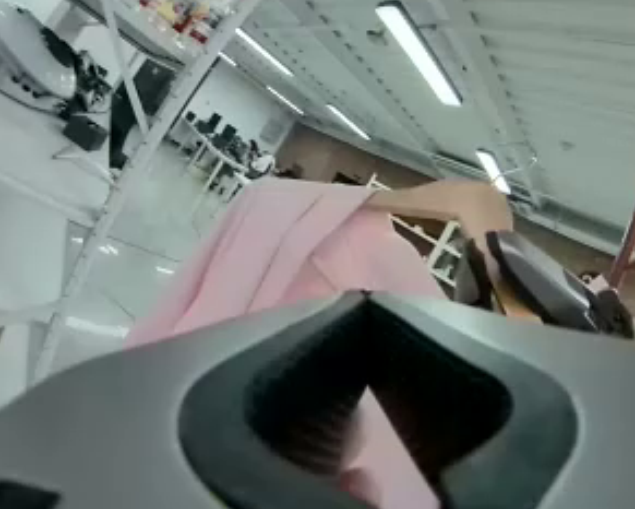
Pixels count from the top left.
Which of the two, the spot at pixel 474,55 or the spot at pixel 424,92, is further from the camera? -> spot at pixel 424,92
Distance, the spot at pixel 579,127 to the spot at pixel 540,55, in meters? No need to be exact. Leave out the unit. -> 1.0
Depth of the spot at pixel 540,55 from the viewer, in meters? No need to be exact. Leave out the unit. -> 1.7
Find the depth of the spot at pixel 579,127. Report lengths in meters. No need to be exact. Leave out the unit. -> 2.3
If you measured straight from the spot at pixel 424,92 to the spot at pixel 474,55 with a ruler, what would you get, in meters? No need to be exact. Leave out the unit. -> 1.5
